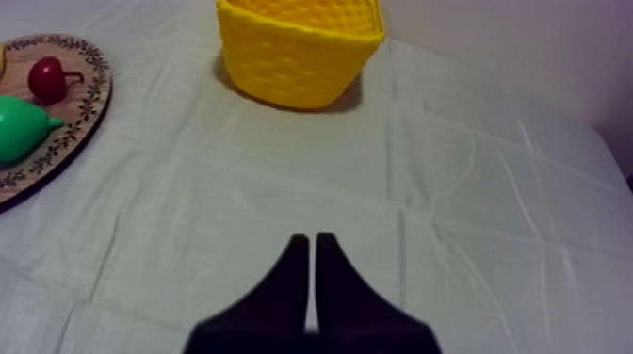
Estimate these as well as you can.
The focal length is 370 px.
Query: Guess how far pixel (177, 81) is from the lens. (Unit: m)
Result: 0.393 meters
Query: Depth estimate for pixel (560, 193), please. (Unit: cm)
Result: 46.0 centimeters
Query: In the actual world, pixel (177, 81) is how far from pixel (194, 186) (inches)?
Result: 6.2 inches
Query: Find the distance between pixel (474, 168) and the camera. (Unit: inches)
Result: 17.1 inches
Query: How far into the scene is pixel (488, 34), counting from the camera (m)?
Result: 0.588 meters
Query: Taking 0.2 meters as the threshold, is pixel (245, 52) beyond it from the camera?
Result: Yep
